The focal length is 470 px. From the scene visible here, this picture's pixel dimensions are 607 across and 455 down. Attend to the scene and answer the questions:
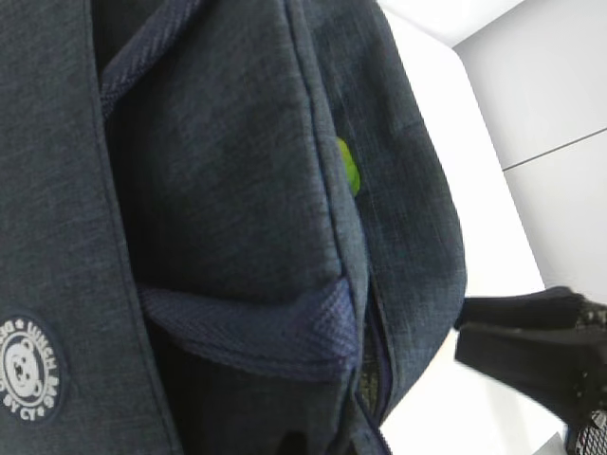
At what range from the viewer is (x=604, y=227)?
0.632 metres

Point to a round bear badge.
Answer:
(30, 368)
